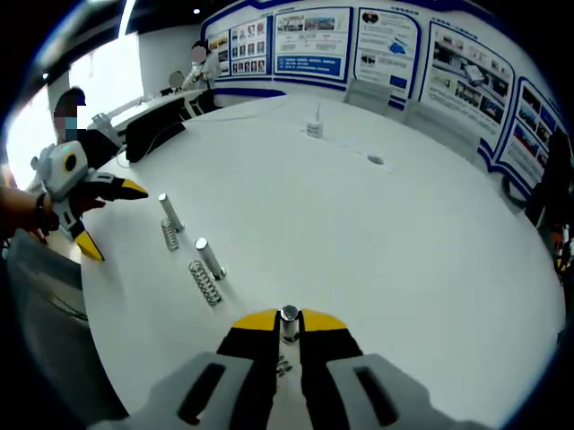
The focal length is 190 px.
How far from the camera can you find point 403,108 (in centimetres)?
141.8

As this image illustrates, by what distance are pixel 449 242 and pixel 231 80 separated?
13.037ft

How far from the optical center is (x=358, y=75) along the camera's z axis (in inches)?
59.23

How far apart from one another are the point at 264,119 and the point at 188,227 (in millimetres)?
469

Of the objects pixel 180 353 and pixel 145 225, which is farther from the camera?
pixel 145 225

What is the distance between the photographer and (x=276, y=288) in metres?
0.182

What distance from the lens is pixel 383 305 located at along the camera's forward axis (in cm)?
16.8

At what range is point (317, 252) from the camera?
0.214 metres

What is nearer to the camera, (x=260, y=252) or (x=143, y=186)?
(x=260, y=252)

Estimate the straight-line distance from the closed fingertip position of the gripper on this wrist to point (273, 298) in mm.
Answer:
55

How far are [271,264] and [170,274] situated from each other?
0.396ft

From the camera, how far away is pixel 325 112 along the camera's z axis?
0.658 meters

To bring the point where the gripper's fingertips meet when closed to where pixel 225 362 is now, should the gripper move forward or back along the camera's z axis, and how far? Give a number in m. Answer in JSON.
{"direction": "back", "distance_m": 0.077}

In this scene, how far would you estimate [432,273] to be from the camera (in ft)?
0.627

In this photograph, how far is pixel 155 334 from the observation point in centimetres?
13.0

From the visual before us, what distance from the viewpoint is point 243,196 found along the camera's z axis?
27.8 cm

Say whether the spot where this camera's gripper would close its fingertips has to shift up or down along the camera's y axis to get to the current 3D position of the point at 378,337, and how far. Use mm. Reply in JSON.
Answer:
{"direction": "down", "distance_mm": 52}

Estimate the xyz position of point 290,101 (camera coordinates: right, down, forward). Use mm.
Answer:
(-2, -570, 774)

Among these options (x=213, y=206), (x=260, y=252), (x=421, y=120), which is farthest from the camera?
(x=421, y=120)

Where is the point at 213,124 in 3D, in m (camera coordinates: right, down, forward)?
(-0.255, -0.316, 0.528)

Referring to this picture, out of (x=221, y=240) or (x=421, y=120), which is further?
(x=421, y=120)

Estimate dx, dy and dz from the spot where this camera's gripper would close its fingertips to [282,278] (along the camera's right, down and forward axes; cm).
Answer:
(-1.2, -0.2, 6.5)

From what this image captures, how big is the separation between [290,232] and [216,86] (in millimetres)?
4468

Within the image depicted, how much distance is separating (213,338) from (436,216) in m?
0.378

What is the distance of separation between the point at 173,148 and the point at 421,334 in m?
0.627

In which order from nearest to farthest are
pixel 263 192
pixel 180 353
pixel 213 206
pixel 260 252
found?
pixel 180 353, pixel 260 252, pixel 213 206, pixel 263 192

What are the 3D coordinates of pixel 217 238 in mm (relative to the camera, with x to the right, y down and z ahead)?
(-90, 22, 222)
